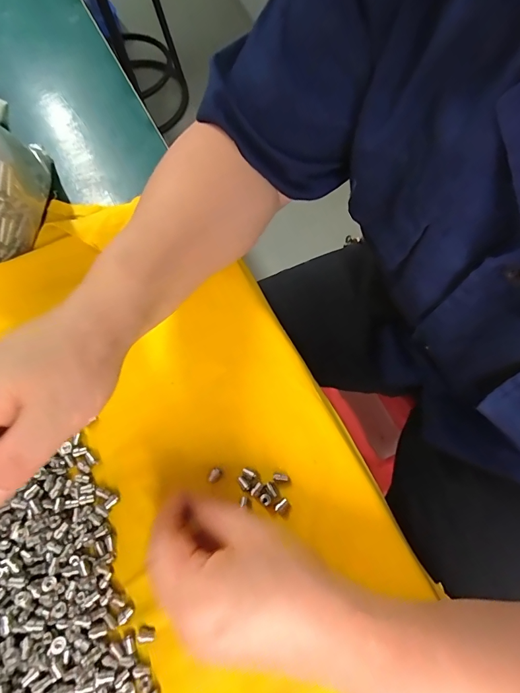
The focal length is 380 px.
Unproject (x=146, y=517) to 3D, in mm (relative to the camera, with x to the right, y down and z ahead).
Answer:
(-78, 117, 261)

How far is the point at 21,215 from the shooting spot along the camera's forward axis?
295 millimetres

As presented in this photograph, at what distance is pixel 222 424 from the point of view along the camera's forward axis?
272mm

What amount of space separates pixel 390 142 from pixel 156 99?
4.406ft

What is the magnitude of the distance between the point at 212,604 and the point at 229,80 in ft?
1.042

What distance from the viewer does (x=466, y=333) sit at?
0.259 metres

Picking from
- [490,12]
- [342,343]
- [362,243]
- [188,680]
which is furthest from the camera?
[362,243]

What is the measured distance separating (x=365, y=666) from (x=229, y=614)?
65 mm

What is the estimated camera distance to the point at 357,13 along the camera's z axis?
0.631ft

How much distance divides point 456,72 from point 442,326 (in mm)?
151

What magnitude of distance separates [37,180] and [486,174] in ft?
1.067

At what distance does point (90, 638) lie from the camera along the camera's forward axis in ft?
0.763

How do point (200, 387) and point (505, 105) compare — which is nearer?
point (505, 105)

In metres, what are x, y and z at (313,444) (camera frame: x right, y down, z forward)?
(0.038, 0.070, 0.271)

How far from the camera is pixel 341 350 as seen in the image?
47.6 centimetres

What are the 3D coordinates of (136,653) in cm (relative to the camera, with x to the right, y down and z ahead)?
(-7.6, 19.0, 23.5)

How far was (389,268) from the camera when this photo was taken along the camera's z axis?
29.0 centimetres

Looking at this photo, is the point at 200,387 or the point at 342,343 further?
the point at 342,343

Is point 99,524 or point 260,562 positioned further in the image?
point 99,524

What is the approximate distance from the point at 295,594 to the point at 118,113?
42.5 centimetres

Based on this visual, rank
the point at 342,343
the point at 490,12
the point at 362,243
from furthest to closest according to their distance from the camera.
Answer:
1. the point at 362,243
2. the point at 342,343
3. the point at 490,12

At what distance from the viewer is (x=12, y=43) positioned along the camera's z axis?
1.421 feet

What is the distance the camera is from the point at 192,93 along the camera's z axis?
1384mm
